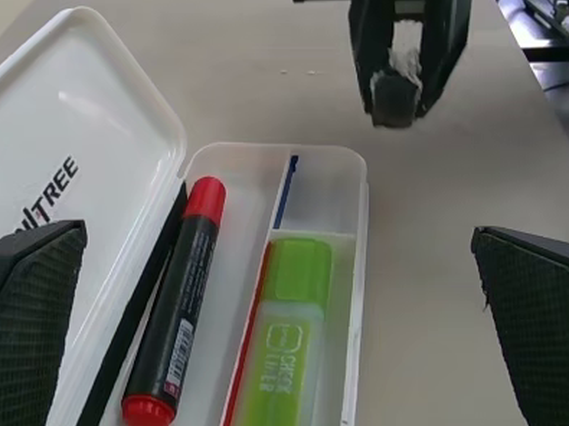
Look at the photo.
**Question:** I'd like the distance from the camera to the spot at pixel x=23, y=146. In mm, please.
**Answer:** about 194 mm

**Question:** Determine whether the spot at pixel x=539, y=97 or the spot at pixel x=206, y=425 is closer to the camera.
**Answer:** the spot at pixel x=206, y=425

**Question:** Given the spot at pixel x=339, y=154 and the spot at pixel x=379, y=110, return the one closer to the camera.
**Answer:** the spot at pixel x=379, y=110

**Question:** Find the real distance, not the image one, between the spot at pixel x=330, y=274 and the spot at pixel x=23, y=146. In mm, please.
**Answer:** about 125 mm

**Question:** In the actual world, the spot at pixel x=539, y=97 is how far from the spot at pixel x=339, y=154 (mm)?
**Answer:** about 136 mm

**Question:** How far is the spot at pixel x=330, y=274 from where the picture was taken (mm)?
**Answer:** about 228 mm

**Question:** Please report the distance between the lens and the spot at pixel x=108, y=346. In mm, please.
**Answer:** about 200 mm

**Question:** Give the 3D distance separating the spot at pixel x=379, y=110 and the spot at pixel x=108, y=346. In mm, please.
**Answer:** about 129 mm

